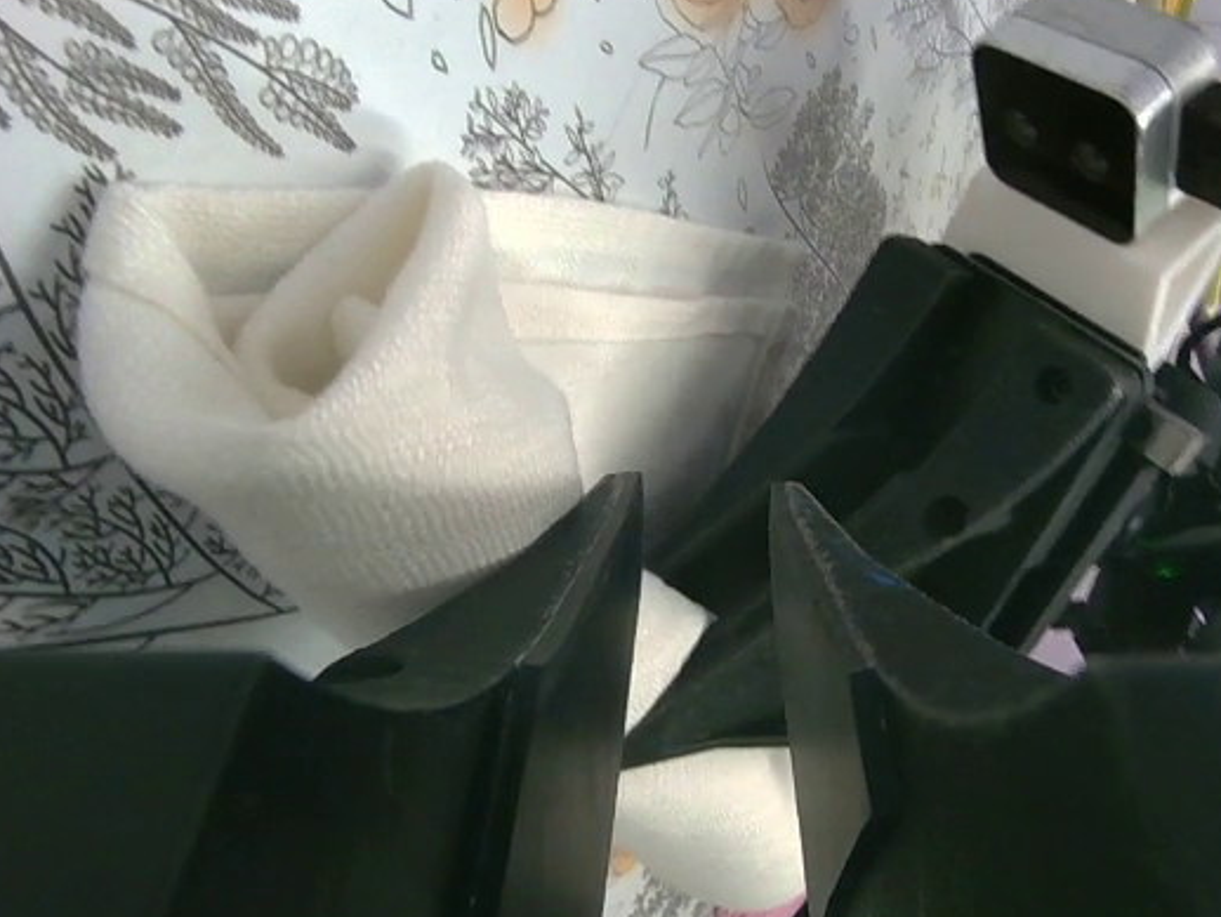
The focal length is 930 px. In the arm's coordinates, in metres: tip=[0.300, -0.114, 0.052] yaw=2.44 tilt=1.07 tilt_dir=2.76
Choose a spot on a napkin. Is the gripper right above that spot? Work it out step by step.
Napkin: pixel (328, 406)
Going straight down, the gripper lands at: (525, 431)
Gap right in the picture: about -0.049 m
Gap up in the picture: about 0.042 m
Picture right, in the arm's axes = (cos(yaw), sin(yaw)) = (cos(2.44), sin(2.44)) = (-0.764, 0.645)
Picture up, in the arm's axes = (-sin(yaw), cos(yaw)) = (-0.645, -0.764)
Move = gap right * picture right + gap up * picture up = -0.049 * (-0.764, 0.645) + 0.042 * (-0.645, -0.764) = (0.010, -0.064) m
Goal = tip + move = (0.300, -0.114) + (0.010, -0.064) = (0.310, -0.178) m
Length of the move = sqrt(0.010^2 + (-0.064)^2) = 0.065 m
Lined up (within 0.02 m)? 0.065 >= 0.02, so no
